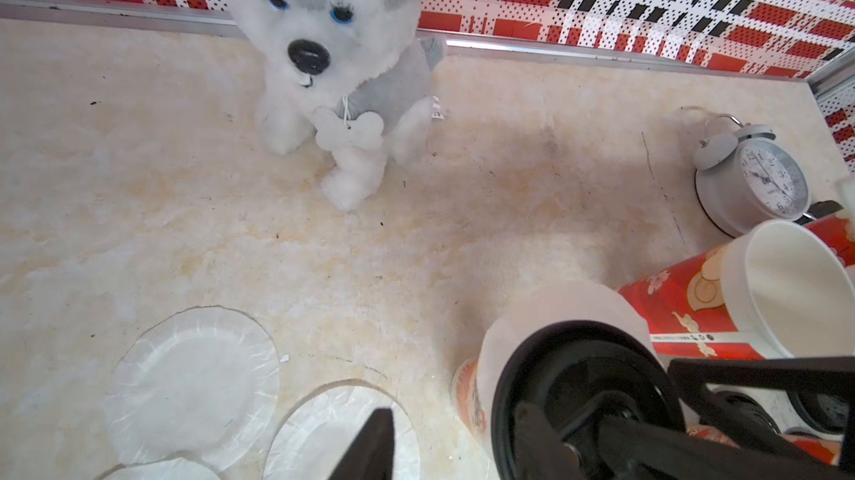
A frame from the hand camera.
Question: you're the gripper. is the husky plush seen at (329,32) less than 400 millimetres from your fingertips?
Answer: yes

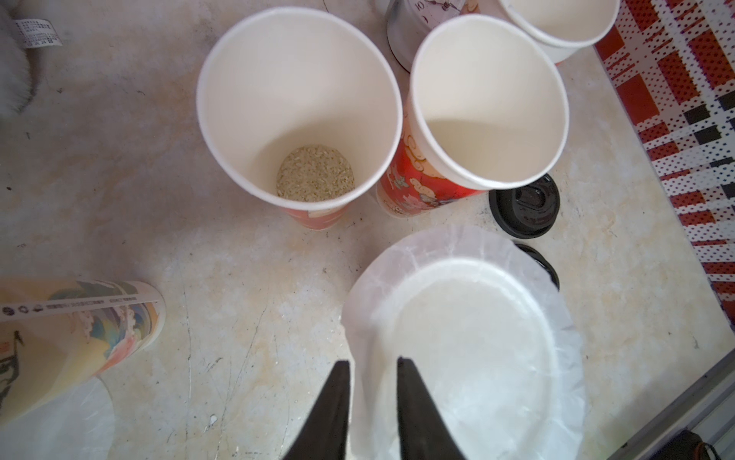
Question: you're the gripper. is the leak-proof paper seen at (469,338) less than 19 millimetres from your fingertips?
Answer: no

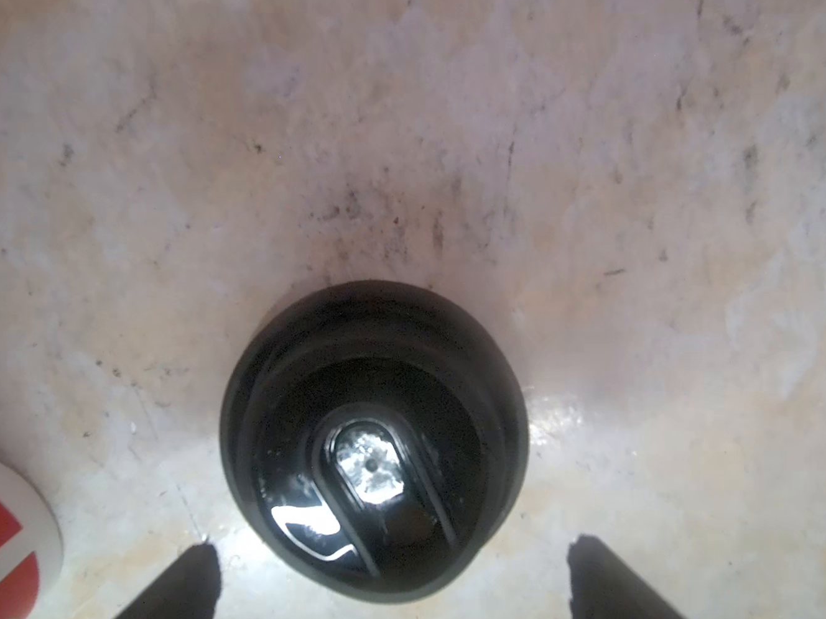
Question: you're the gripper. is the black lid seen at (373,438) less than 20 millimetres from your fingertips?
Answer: no

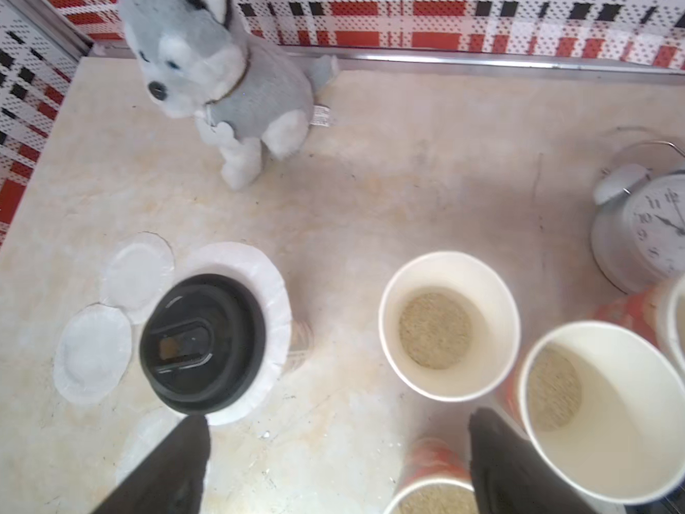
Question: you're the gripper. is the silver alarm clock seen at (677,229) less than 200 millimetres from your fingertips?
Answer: no

